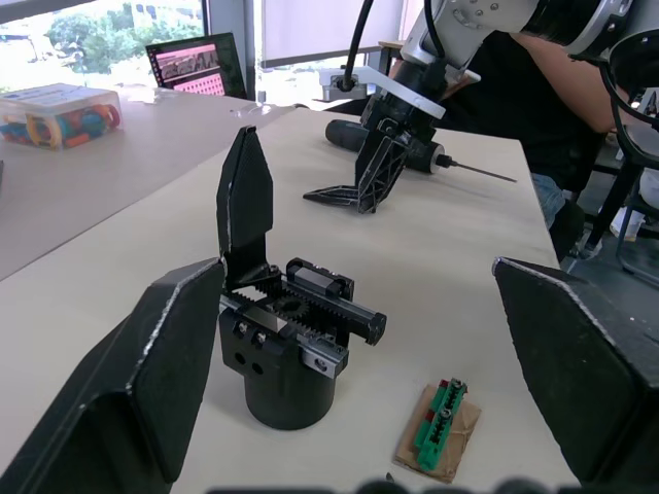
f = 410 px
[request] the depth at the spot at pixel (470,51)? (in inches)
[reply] Roughly 13.1 in.
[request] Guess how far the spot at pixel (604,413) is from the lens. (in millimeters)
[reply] Roughly 64 mm.
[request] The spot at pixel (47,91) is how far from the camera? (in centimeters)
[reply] Roughly 52.8 cm.
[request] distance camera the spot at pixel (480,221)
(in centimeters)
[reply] Roughly 40.0 cm.
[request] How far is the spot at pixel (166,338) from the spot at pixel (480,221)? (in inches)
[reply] Roughly 14.9 in.
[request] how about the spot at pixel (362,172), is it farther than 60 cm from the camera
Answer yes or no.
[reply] No.
